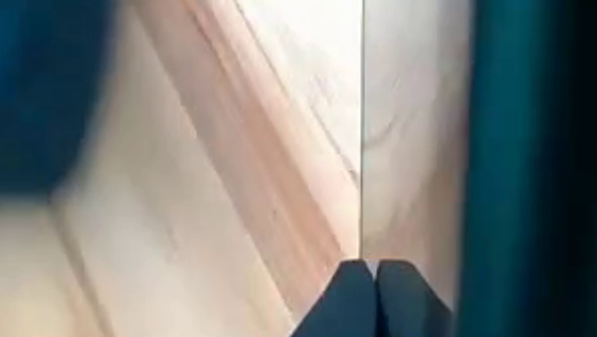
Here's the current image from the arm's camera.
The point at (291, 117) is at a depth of 21.2 cm.
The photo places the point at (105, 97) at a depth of 25.8 cm.
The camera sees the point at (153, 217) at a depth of 24.9 cm.
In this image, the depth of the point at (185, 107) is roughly 23.7 cm.
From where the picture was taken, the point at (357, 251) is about 20.1 cm away.
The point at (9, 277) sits 30.0 cm from the camera.
